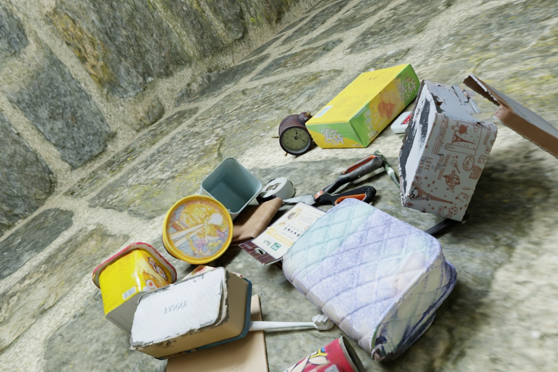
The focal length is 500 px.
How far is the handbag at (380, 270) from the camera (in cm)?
57.2
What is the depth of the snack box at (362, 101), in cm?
106.2
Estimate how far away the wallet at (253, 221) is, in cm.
93.2
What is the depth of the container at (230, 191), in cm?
98.3
